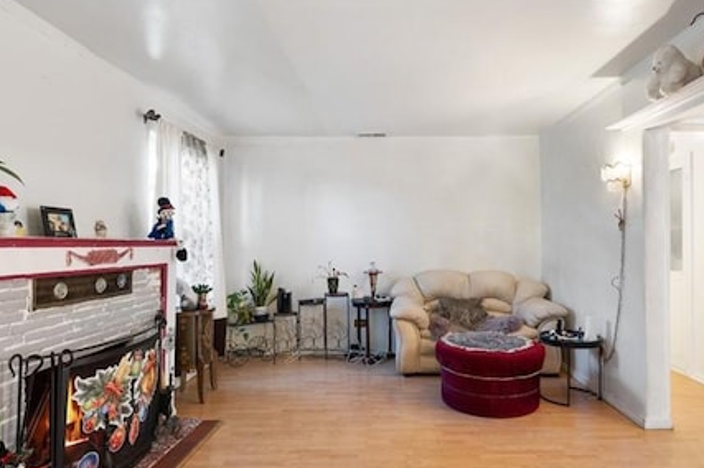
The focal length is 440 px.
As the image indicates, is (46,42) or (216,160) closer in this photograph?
(46,42)

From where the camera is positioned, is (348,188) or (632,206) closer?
(632,206)

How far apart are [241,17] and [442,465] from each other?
9.44ft

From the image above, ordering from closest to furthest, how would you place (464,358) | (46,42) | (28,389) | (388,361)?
(28,389)
(46,42)
(464,358)
(388,361)

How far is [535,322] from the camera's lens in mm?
4298

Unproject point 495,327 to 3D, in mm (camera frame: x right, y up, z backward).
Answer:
(1461, -937, -4282)

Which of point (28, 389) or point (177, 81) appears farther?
point (177, 81)

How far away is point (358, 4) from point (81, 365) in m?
2.35

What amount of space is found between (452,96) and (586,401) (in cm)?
290

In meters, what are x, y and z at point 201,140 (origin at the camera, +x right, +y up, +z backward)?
(-1.55, 0.98, -4.83)

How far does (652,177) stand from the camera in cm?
298

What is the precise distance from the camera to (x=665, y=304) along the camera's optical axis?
9.73 feet

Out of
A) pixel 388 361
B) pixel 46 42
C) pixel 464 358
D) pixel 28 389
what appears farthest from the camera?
pixel 388 361

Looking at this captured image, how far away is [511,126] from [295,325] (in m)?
3.48

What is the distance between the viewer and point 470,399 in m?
3.41

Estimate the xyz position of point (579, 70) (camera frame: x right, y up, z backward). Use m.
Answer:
(1.72, 1.23, -3.16)

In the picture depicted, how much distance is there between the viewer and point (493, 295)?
16.3ft

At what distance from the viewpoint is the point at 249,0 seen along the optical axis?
93.3 inches

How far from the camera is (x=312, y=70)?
3309mm

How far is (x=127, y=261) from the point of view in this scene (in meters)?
2.98

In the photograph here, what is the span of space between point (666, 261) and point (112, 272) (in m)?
3.74

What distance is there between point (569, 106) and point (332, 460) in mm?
3699

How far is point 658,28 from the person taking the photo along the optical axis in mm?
2510
